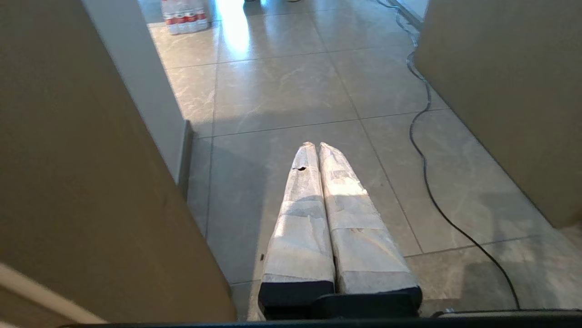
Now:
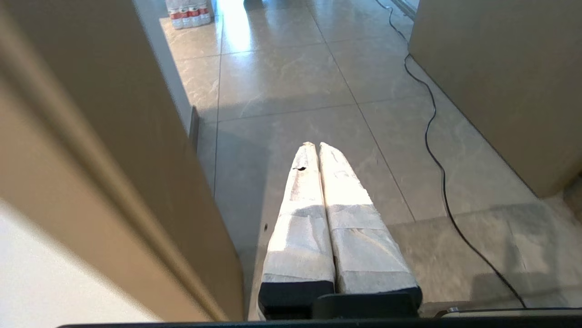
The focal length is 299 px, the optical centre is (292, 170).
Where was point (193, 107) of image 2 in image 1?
[187, 121]
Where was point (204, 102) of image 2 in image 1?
[199, 115]
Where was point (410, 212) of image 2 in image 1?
[417, 242]
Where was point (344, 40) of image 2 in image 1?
[346, 49]
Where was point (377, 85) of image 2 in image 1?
[381, 99]
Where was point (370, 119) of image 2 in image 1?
[374, 136]
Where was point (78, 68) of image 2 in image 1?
out of view
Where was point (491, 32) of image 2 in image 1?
[504, 48]
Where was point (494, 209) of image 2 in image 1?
[507, 240]
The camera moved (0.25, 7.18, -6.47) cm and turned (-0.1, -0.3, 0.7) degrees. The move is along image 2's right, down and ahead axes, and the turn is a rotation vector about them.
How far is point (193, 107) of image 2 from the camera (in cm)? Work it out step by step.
Same point in image 1: (187, 121)
Lens distortion: small
Corrected for the turn = (187, 121) rotated by (0.1, 0.3, -0.7) degrees = (188, 122)
Parallax in y = 122 − 107 = 15 px
Pixels from centre = 122 − 170 = -48 px
Depth = (focal length × move down − pixels from centre × move ahead) ÷ parallax = (299 × 7.18 − (-48) × (-6.47)) ÷ 15 = (2146.82 − 310.56) ÷ 15 = 1836.26 ÷ 15 = 122.4 cm
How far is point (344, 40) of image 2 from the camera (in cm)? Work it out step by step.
Same point in image 1: (346, 49)
Lens distortion: small
Corrected for the turn = (346, 49) rotated by (0.1, 0.3, -0.7) degrees = (346, 48)
Parallax in y = 48 − 40 = 8 px, too small to triangulate
Depth ≈ 172.2 cm
